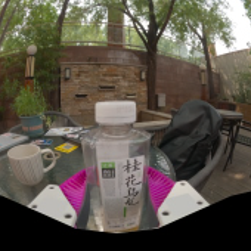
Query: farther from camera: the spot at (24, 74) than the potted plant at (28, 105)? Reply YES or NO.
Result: YES
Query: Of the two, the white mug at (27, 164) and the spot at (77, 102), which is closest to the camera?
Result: white mug at (27, 164)
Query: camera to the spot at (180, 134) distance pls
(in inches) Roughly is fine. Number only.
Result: 23
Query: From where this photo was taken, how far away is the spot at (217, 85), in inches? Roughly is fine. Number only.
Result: 177
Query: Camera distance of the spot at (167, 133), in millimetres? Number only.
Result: 631
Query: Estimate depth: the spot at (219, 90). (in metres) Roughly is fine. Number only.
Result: 4.55
